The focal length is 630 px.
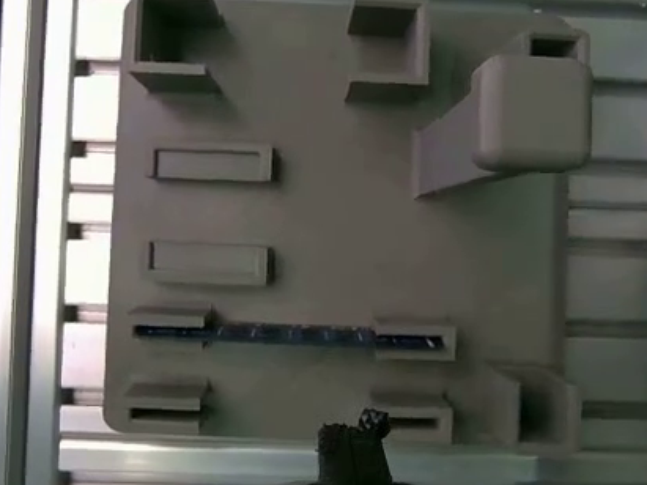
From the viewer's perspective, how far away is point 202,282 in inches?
11.59

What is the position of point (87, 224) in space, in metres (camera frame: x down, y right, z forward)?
(-0.009, -0.115, 0.302)

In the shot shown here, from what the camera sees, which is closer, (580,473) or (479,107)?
(479,107)

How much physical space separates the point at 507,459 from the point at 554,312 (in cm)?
7.5

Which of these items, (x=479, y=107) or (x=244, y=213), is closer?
(x=479, y=107)

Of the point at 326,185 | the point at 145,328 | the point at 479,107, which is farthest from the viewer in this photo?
the point at 326,185

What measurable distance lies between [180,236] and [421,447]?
15.4 centimetres

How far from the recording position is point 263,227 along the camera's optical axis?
11.64 inches

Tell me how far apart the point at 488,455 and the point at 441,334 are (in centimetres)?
7.6

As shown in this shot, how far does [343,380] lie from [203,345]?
6.8 cm

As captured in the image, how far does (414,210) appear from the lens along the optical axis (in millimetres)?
298

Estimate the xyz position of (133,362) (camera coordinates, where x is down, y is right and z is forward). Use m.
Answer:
(0.057, -0.090, 0.296)

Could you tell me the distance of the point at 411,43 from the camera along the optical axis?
26.9cm

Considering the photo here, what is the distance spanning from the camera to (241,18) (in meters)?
0.29

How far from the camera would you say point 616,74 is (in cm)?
30.8

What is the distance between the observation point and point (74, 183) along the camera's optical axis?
0.982ft

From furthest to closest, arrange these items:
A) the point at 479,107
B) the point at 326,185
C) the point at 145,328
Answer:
the point at 326,185
the point at 145,328
the point at 479,107

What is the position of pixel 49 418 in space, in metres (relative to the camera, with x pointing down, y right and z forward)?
(0.084, -0.132, 0.301)

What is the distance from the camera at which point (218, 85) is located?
11.45 inches

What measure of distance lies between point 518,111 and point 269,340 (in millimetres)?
157

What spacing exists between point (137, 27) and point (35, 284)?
13.4 centimetres

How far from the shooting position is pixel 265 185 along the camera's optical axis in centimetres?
29.5
